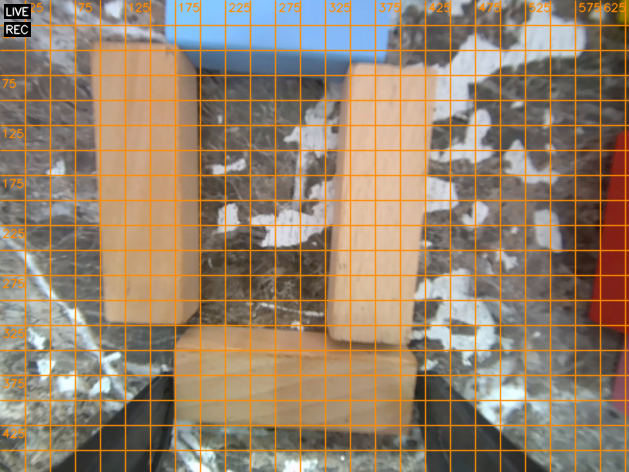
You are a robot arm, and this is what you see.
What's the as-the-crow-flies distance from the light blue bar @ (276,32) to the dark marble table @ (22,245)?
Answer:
10.8 cm
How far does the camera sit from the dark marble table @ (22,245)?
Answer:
8.5 cm
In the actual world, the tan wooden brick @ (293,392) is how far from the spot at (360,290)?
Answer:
3.8 cm
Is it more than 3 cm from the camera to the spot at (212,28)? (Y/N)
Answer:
Y
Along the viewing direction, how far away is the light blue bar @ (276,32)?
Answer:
7.1 cm
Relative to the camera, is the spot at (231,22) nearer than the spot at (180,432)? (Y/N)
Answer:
Y
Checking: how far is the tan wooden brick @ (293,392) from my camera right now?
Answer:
8.4 cm
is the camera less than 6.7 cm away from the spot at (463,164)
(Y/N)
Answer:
N
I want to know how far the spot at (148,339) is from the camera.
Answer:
9.2 cm
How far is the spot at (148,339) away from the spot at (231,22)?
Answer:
9.9 cm
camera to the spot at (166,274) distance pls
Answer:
7.6 cm
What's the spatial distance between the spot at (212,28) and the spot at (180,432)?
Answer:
12.7 cm
